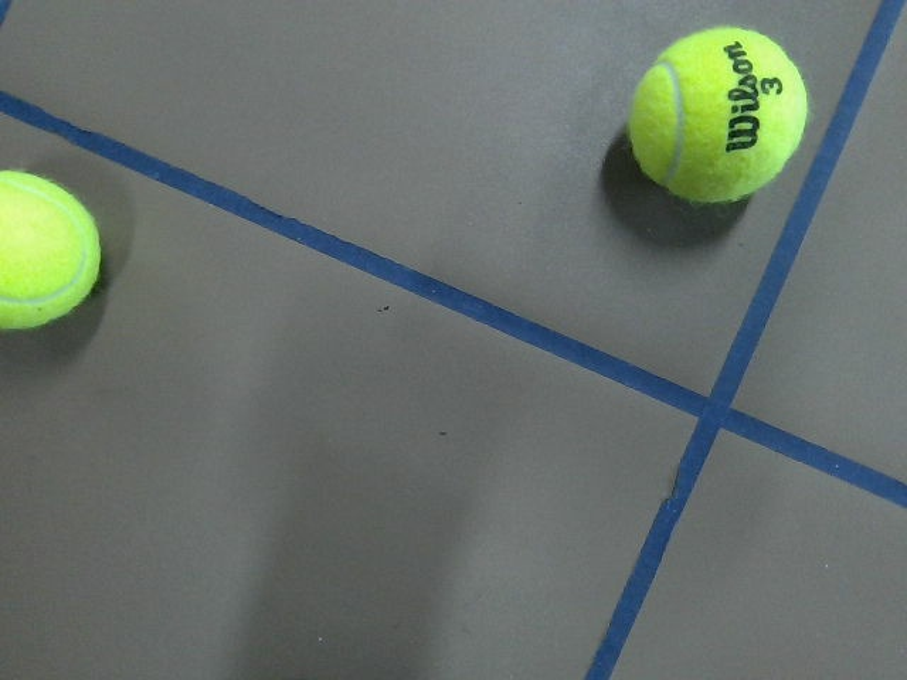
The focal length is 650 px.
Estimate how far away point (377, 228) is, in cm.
31.3
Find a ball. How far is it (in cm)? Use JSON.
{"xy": [719, 109], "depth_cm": 24.3}
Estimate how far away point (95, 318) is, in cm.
31.9
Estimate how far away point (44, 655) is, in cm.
31.5
